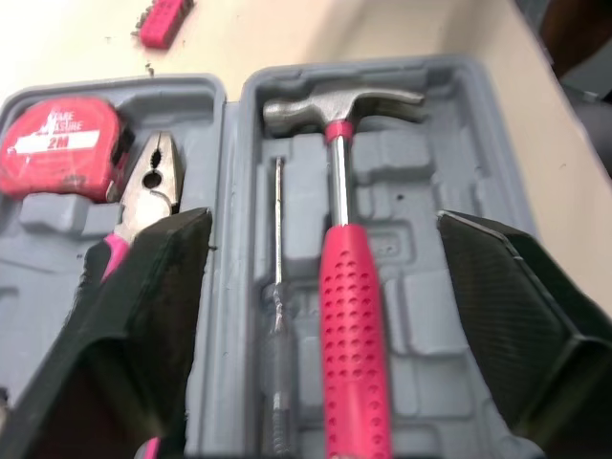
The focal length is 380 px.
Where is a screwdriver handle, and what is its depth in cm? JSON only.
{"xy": [358, 416], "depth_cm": 12.1}
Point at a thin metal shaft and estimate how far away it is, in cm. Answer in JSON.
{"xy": [338, 147], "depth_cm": 16.4}
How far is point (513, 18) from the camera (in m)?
0.22
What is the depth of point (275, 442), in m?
0.13
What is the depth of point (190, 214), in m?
0.10
